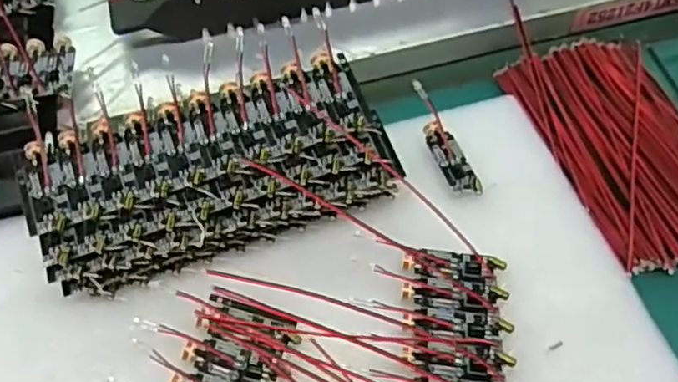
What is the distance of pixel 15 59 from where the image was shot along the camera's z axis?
0.351 meters

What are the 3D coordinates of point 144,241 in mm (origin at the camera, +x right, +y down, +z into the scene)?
(-87, 22, 286)

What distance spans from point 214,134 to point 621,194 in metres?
0.200

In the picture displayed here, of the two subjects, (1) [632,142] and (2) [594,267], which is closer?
(2) [594,267]

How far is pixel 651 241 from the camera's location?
321 mm

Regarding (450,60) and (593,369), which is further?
(450,60)

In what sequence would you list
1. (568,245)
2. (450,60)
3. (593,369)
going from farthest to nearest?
(450,60), (568,245), (593,369)

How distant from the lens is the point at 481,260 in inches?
12.14

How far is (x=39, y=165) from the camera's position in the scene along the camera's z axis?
11.47 inches

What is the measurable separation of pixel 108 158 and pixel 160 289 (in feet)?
0.215

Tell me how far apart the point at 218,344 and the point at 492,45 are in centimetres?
23.7

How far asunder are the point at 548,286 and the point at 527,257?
0.016 m

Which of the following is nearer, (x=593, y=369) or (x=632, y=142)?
(x=593, y=369)

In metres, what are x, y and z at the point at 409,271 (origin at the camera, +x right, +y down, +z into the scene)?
(0.031, 0.036, 0.302)

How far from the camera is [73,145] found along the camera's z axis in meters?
0.296

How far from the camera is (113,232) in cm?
28.4

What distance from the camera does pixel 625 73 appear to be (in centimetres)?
36.3

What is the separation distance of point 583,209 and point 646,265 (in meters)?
0.037

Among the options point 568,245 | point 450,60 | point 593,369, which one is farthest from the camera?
point 450,60

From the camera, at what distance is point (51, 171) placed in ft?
0.954

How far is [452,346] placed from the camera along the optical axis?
281 mm

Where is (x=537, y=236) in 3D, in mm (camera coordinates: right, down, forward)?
(93, 21, 320)

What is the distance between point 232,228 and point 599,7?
0.260 m
